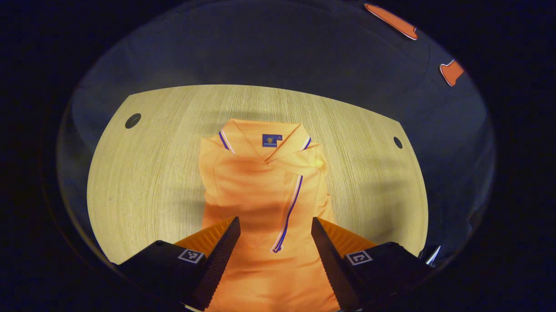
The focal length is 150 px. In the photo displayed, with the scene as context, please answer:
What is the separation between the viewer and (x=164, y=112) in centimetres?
26.8

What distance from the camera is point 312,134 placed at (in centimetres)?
29.0

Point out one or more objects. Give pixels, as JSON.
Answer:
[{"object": "wooden table", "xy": [140, 176]}, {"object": "orange shirt", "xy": [262, 184]}]

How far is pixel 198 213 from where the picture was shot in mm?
192

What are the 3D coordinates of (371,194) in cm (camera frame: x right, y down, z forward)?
(19.8, 8.9, 25.0)

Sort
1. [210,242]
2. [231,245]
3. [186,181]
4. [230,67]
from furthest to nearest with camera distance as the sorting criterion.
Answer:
[230,67] > [186,181] > [231,245] > [210,242]

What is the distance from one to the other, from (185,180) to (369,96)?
52.4 centimetres

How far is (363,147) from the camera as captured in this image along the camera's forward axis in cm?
30.9

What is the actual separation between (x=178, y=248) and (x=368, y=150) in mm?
390

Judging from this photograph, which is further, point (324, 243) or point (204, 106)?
point (204, 106)

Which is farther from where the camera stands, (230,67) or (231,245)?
(230,67)

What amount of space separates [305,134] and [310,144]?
0.025 metres

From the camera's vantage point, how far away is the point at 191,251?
63 millimetres

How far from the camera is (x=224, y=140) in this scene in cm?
25.0

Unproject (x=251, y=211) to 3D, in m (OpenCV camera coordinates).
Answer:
(-0.039, 0.095, 0.201)

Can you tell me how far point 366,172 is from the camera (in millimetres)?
273

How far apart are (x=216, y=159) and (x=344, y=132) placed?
283 millimetres

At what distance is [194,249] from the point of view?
73 mm
